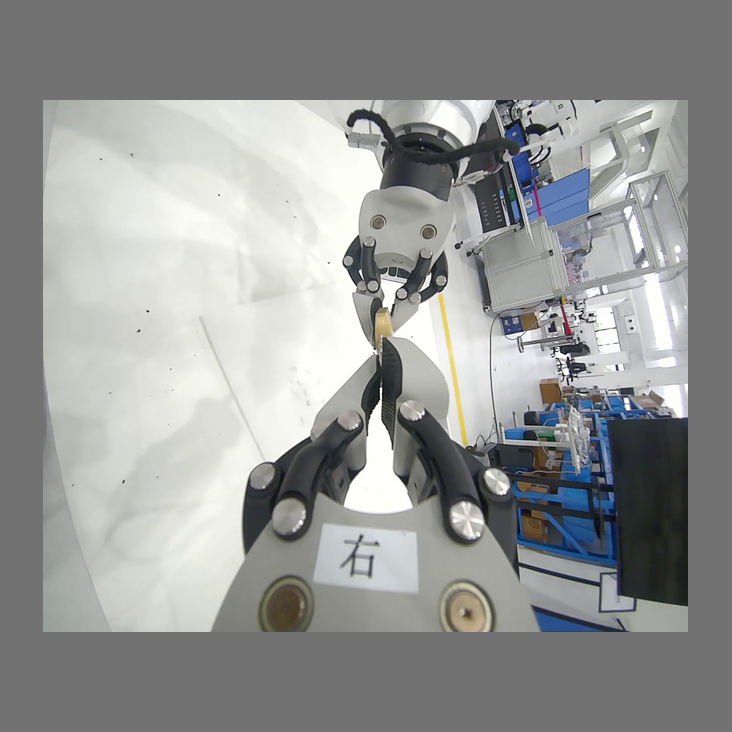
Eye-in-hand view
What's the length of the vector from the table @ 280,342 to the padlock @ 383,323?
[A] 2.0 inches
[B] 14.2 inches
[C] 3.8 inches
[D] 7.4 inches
D
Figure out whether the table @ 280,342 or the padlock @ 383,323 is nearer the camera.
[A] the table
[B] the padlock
B
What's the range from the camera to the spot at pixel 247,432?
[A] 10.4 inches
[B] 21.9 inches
A
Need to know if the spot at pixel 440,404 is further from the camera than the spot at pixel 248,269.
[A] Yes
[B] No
B
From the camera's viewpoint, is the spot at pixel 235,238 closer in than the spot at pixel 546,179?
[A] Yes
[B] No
A
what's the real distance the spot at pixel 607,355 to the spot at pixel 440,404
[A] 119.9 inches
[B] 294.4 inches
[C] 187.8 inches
B
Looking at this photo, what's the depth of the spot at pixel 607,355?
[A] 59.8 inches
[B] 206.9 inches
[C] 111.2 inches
B
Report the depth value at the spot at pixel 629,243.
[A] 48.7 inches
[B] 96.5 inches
B
